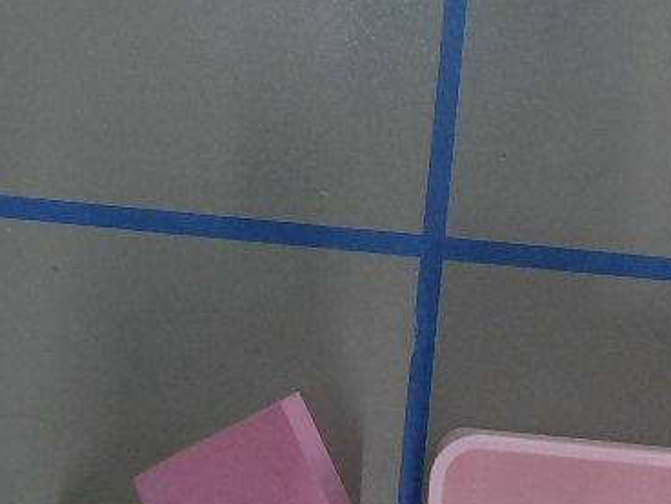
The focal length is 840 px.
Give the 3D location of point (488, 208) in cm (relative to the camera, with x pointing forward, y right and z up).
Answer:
(37.3, 6.8, 2.0)

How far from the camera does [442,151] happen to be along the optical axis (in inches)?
14.83

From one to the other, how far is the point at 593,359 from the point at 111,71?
25.2 centimetres

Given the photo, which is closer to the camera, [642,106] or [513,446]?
[513,446]

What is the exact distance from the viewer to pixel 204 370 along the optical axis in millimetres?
373

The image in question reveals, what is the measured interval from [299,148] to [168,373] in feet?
0.380

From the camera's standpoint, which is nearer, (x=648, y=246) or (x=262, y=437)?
(x=262, y=437)

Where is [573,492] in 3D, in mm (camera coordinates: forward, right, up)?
(362, 103, -103)

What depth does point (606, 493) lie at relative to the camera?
1.187ft

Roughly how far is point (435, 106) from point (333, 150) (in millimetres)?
50

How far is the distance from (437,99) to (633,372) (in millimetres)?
149

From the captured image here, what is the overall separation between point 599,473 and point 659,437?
0.031 metres

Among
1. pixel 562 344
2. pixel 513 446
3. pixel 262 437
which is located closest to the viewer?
pixel 513 446

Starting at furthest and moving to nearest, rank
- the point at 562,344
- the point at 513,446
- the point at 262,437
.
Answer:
the point at 562,344 > the point at 262,437 > the point at 513,446

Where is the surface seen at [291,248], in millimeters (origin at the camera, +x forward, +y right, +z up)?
(376, -19, 2)

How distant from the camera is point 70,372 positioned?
0.376m

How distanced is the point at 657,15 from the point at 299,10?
16.4 cm

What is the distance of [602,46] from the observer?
0.376m

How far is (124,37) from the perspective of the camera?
1.270 feet

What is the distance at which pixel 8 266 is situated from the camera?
14.99 inches

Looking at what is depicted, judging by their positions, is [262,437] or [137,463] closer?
[262,437]

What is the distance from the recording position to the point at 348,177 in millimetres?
377

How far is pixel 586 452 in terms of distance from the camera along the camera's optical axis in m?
0.289
